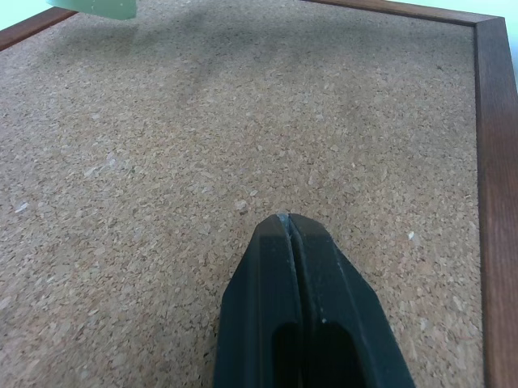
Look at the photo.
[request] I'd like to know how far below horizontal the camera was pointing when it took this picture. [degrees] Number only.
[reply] 50
